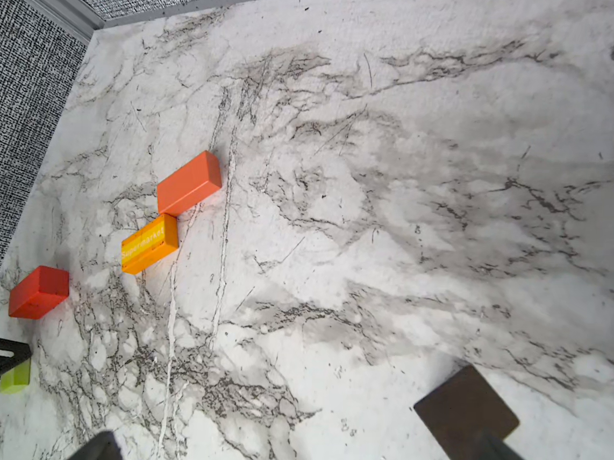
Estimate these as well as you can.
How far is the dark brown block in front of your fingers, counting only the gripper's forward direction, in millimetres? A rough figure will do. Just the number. 47
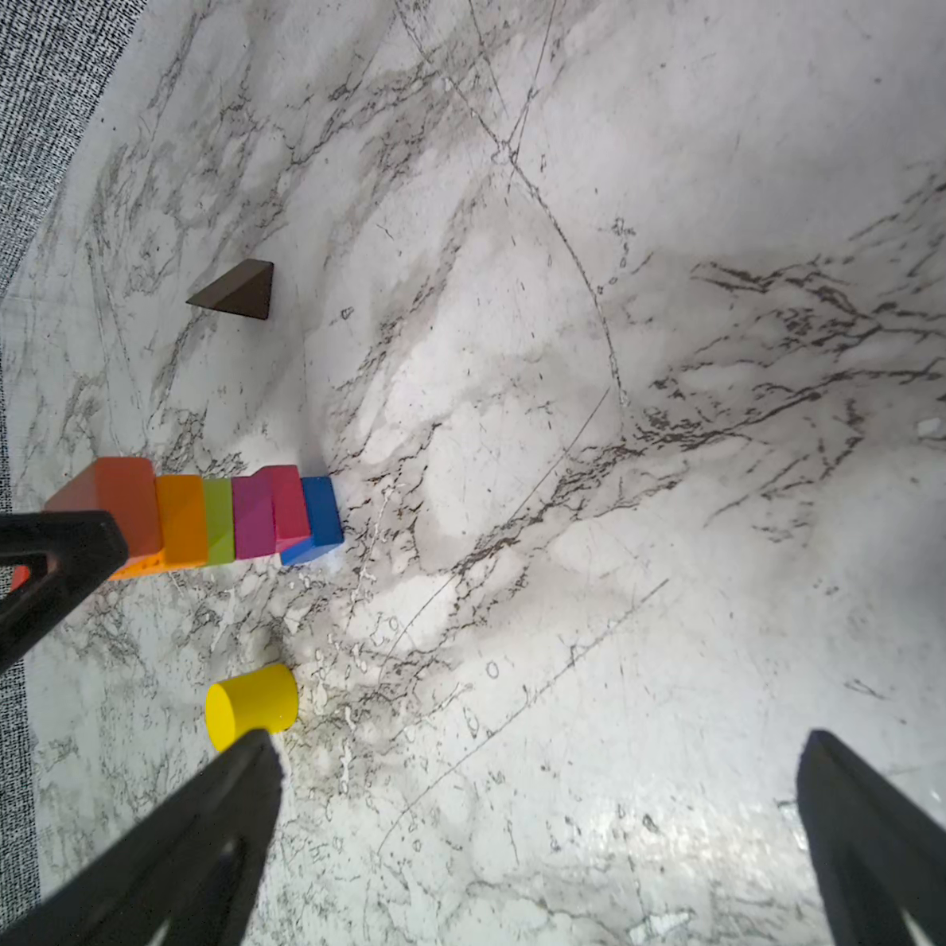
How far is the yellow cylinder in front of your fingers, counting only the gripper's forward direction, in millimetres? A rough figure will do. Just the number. 113
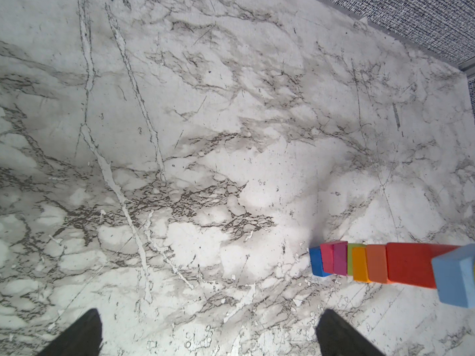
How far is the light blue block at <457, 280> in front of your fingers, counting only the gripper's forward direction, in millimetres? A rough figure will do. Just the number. 43
